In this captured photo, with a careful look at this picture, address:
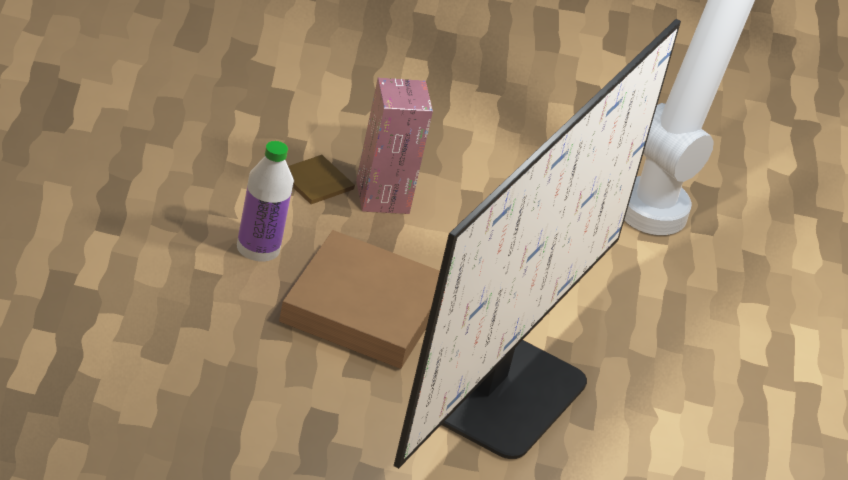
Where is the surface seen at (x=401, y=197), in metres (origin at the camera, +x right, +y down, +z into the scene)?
(-0.032, -0.061, 4.110)

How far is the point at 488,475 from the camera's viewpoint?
373.4 centimetres

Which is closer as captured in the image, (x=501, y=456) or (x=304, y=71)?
(x=501, y=456)

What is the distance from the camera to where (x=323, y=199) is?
13.518 feet

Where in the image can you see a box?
[394, 145]

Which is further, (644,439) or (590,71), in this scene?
(590,71)

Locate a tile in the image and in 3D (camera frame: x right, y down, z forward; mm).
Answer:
[318, 179], at (-151, -87, 4143)

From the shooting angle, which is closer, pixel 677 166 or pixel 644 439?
pixel 644 439

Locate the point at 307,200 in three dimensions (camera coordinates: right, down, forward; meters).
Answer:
(-0.166, -0.056, 4.112)

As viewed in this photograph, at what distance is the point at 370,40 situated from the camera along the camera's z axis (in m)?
4.454

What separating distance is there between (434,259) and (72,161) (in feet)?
1.744

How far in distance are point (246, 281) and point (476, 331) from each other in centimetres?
46.0

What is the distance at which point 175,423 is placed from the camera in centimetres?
370.4

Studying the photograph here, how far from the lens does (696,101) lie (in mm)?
4084

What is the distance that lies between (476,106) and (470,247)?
3.153ft

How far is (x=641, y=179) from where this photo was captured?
4.192 meters

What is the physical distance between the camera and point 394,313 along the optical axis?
12.777ft

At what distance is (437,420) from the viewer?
3.640 meters

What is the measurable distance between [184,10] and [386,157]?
538mm
